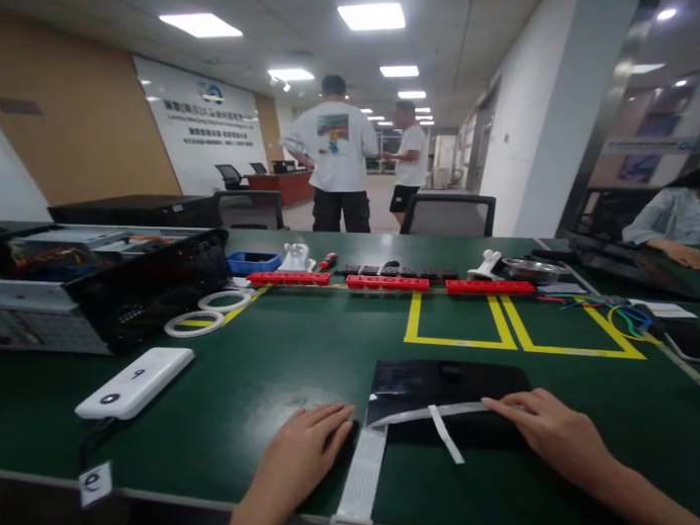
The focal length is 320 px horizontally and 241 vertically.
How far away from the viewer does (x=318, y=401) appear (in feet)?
1.36

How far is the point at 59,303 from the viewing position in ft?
1.61

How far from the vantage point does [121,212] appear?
4.093 feet

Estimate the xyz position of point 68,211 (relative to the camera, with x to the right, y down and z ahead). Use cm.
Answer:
(-93.4, -21.7, 123.5)

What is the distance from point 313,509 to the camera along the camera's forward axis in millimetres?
269

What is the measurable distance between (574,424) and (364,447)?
0.717ft

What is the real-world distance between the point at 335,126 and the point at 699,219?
2.27 meters

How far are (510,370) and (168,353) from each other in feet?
1.67

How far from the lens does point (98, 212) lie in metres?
1.25

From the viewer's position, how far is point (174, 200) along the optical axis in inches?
51.80

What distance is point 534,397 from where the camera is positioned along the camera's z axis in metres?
0.30

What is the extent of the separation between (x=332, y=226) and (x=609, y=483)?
3.02 meters

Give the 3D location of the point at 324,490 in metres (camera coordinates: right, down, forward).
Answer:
(-0.026, 0.297, 0.286)

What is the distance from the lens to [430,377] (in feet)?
1.42

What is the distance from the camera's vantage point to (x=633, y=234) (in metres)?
1.19

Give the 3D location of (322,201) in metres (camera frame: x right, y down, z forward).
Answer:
(-0.217, -0.669, 2.913)
